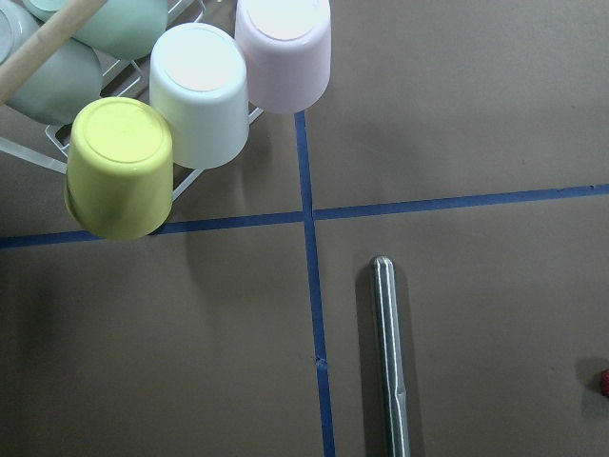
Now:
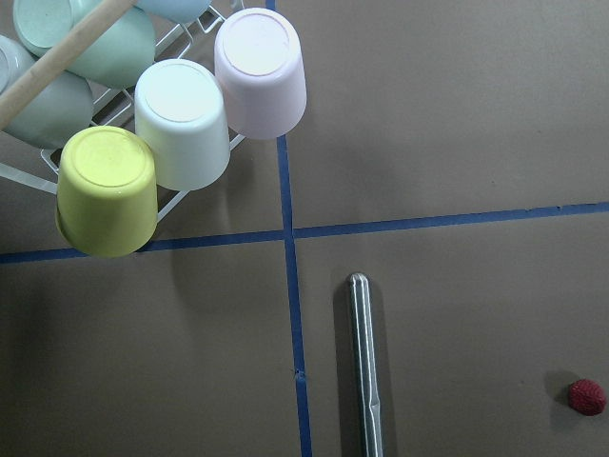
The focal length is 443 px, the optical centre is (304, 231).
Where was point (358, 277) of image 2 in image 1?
[382, 260]
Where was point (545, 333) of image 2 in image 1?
[577, 318]
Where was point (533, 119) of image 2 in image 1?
[566, 93]
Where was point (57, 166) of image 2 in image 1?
[63, 143]
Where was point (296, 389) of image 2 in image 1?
[317, 378]
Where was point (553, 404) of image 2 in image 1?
[584, 391]
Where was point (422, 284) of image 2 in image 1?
[448, 267]
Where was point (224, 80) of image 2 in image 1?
[246, 46]
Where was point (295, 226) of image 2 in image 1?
[315, 207]
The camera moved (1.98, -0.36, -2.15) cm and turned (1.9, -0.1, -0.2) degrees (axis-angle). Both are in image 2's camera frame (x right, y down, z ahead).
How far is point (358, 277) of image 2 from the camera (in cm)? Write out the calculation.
Match in image 1: (382, 260)
Lens distortion: small
Without the rotation = (382, 260) rotated by (-1.9, 0.1, 0.2) degrees = (383, 275)
Disparity in x = 383 - 358 = 25 px
Pixels from centre = 383 - 304 = 79 px
Depth = (focal length * move right - pixels from centre * move ahead) / disparity = (443 * 1.98 - 79 * (-2.15)) / 25 = (877.14 - (-169.85)) / 25 = 1046.99 / 25 = 41.9 cm
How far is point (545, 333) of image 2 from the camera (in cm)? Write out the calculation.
Match in image 1: (577, 318)
Lens distortion: small
Without the rotation = (577, 318) rotated by (-1.9, 0.1, 0.2) degrees = (580, 334)
Disparity in x = 580 - 545 = 35 px
Pixels from centre = 580 - 304 = 276 px
Depth = (focal length * move right - pixels from centre * move ahead) / disparity = (443 * 1.98 - 276 * (-2.15)) / 35 = (877.14 - (-593.4)) / 35 = 1470.54 / 35 = 42.0 cm
